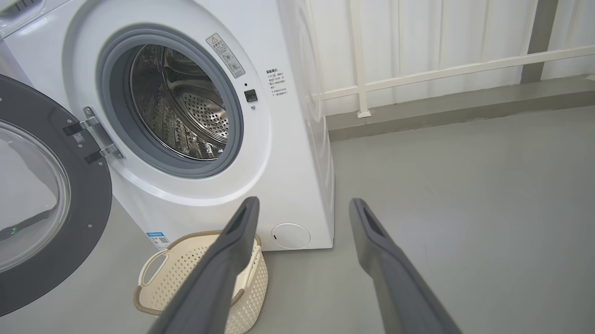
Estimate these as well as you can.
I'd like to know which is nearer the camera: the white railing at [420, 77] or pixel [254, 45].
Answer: Pixel [254, 45] is nearer.
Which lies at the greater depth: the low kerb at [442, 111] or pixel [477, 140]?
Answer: Farther: the low kerb at [442, 111]
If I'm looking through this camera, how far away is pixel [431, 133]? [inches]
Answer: 42.5 in, roughly.
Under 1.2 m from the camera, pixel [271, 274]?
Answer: Yes
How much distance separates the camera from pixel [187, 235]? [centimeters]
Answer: Pixel [187, 235] sits about 61.5 cm away.
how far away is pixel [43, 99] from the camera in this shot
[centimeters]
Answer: The depth is 42.4 cm.
